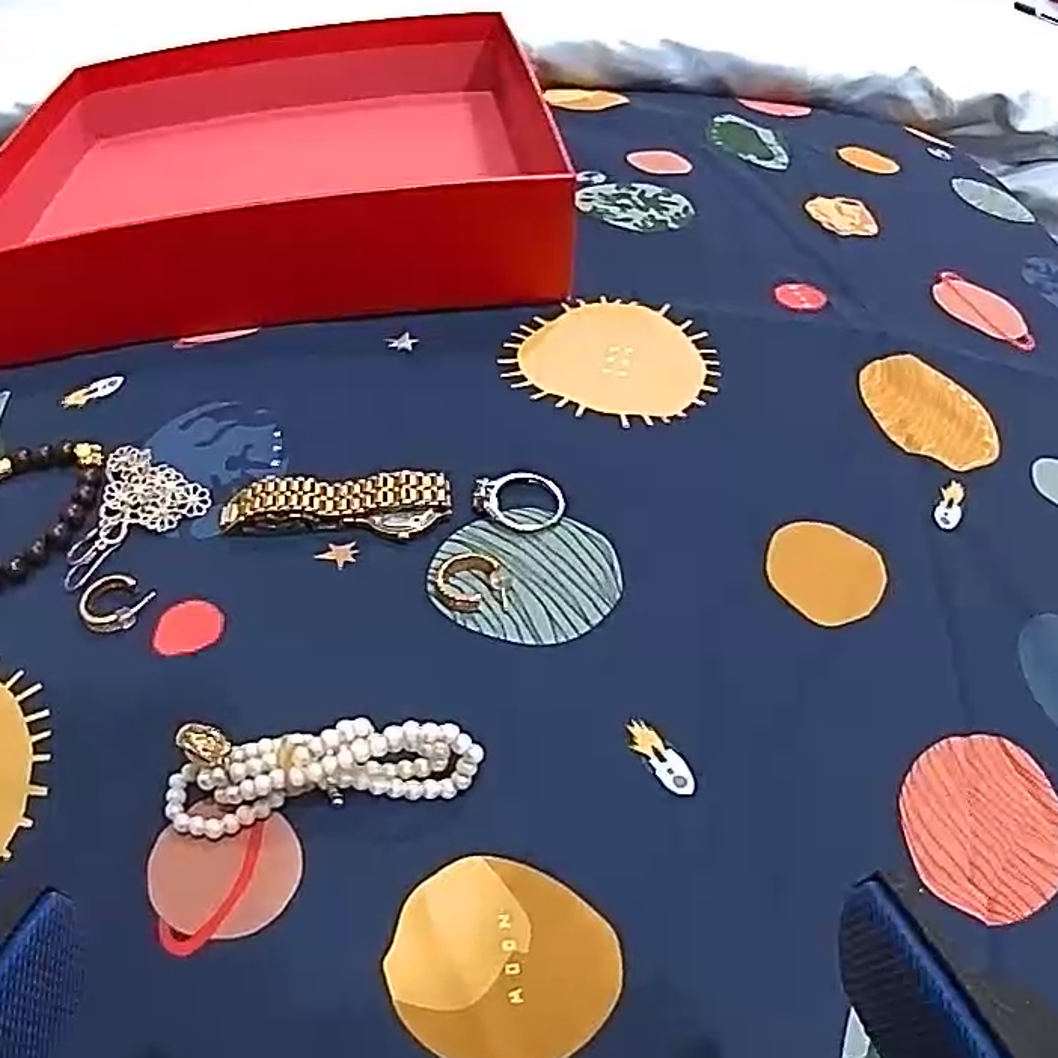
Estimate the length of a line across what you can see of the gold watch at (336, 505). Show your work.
Physical size: about 6.5 cm
Edges: (223, 505), (451, 505)
Apparent size = 451 - 223 = 228 px
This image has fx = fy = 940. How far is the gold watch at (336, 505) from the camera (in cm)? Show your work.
Distance from the camera = focal length * physical size / apparent size = 940 * 6.5 / 228 = 26.8 cm
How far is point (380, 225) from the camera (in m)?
0.283
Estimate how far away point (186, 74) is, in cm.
43.1
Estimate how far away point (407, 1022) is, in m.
0.171
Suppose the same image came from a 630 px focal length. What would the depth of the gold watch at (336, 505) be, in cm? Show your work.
Distance from the camera = focal length * physical size / apparent size = 630 * 6.5 / 228 = 18.0 cm
